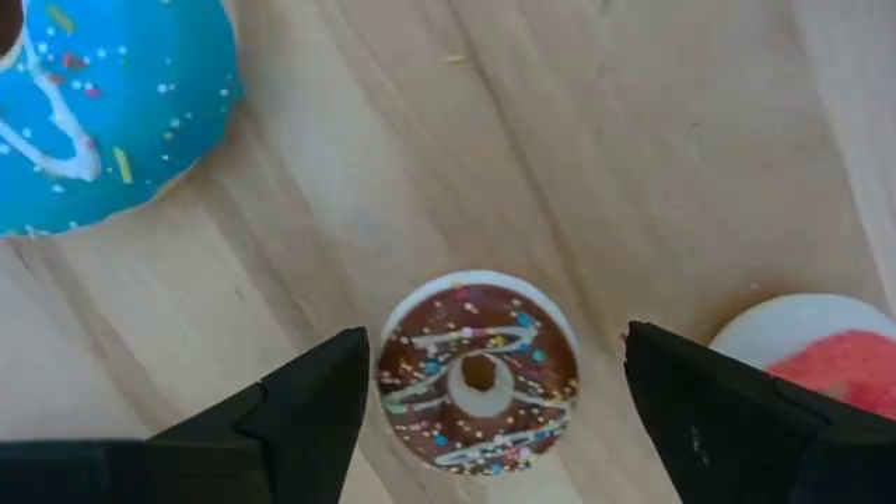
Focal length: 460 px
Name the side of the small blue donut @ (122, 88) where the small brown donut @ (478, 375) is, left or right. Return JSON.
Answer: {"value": "right"}
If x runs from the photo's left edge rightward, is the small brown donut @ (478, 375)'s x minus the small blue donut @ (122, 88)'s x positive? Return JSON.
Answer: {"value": "yes"}
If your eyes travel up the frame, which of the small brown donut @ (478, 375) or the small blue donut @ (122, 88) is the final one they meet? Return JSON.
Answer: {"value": "the small blue donut"}
